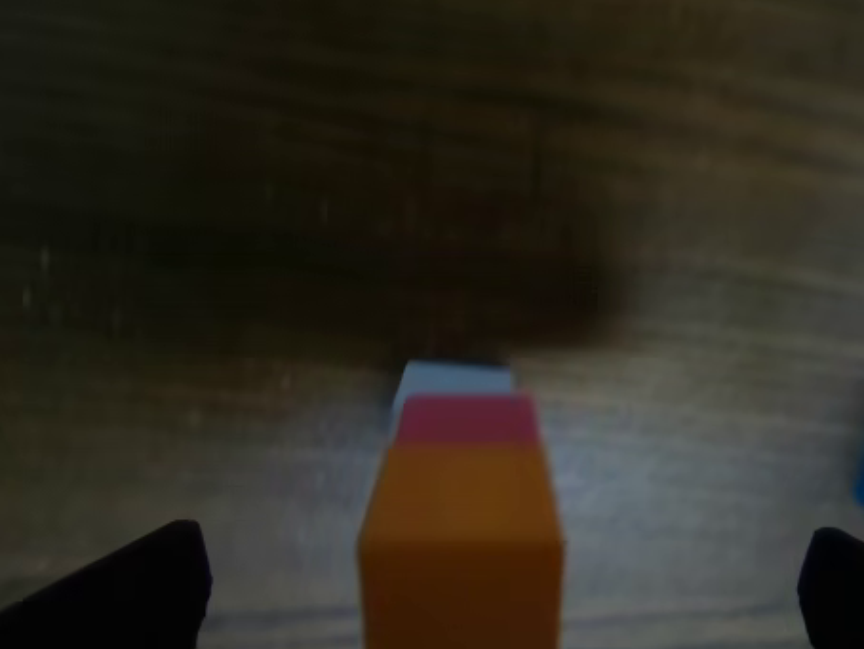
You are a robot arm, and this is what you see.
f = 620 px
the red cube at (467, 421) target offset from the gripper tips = 1cm to the left, 1cm up, 2cm forward
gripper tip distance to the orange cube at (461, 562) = 2cm
